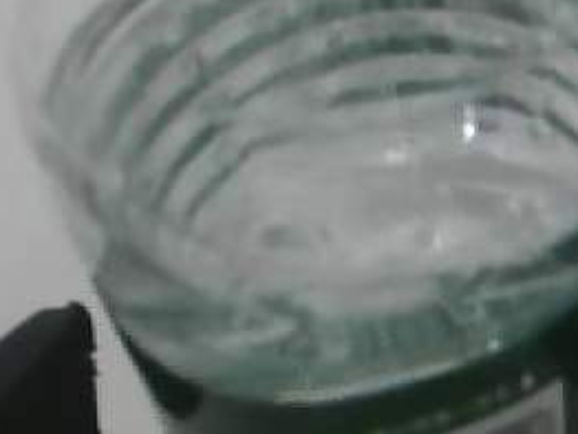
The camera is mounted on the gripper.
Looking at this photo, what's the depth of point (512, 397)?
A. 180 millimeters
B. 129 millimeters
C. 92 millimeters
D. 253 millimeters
C. 92 millimeters
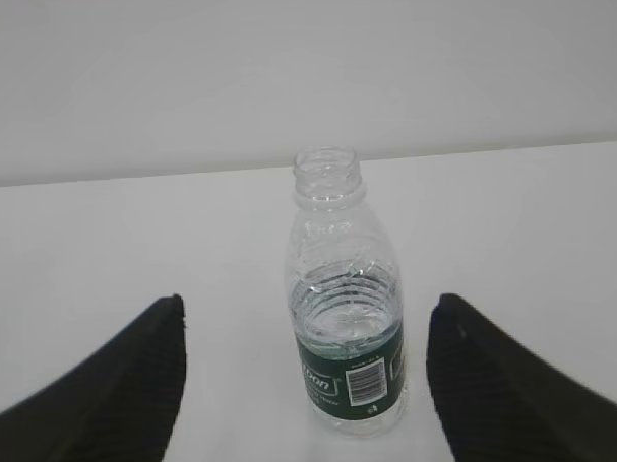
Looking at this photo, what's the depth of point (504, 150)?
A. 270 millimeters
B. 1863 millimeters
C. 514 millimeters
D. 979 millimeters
C. 514 millimeters
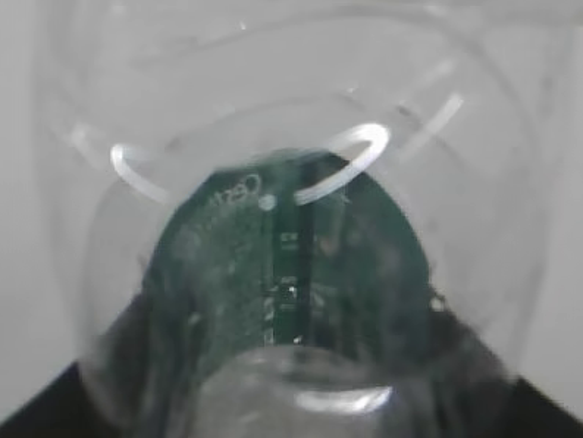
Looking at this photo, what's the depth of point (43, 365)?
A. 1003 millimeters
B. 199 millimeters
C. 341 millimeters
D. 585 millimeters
B. 199 millimeters
